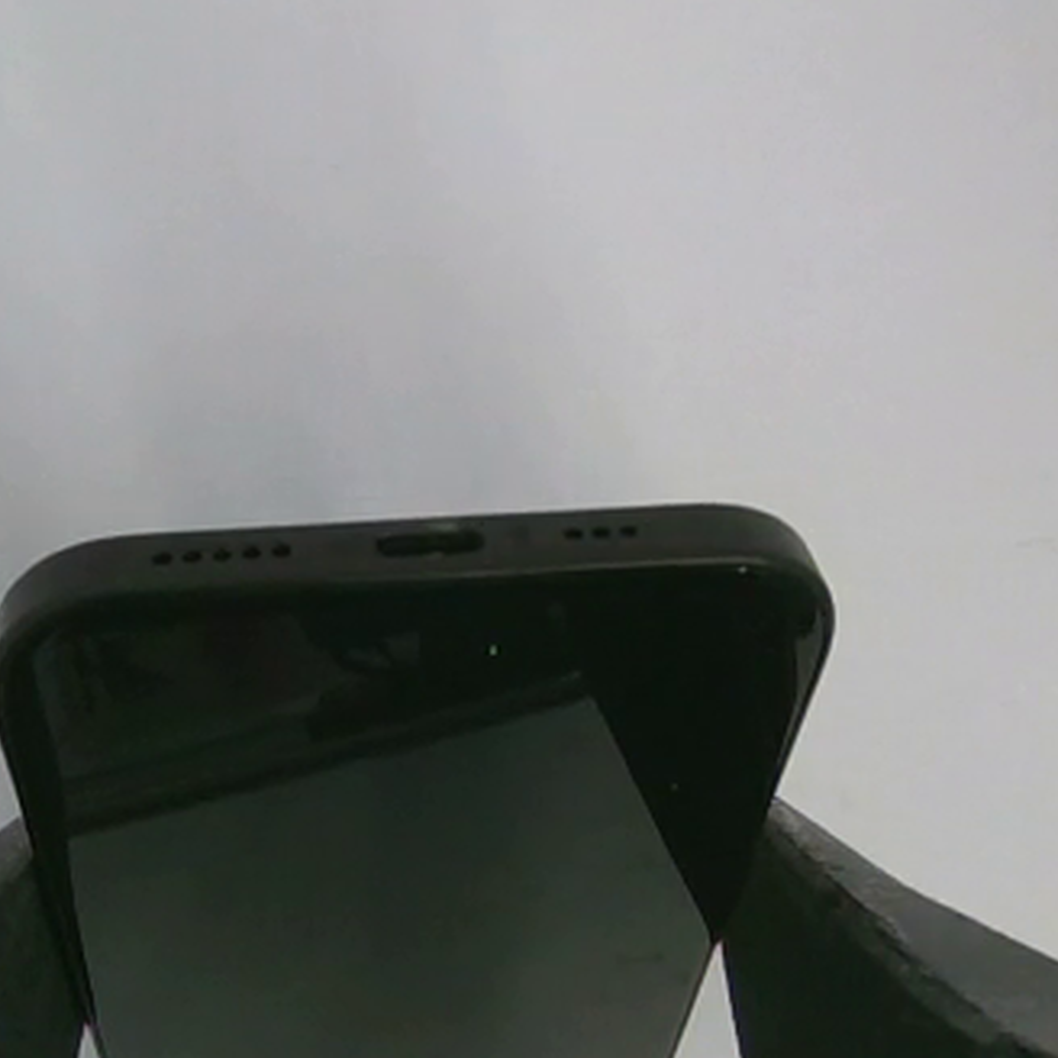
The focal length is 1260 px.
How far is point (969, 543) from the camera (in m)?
0.219
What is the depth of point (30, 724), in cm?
10.4
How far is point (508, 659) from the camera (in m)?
0.106
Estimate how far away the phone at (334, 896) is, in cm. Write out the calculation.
Real span ≈ 7.0 cm
Opposite edges: (53, 913), (748, 871)
Span in the image = √((748 − 53)² + (913 − 871)²) = 696 px
Distance = focal length × real span / span in the image = 1260 × 7.0 / 696 = 12.7 cm
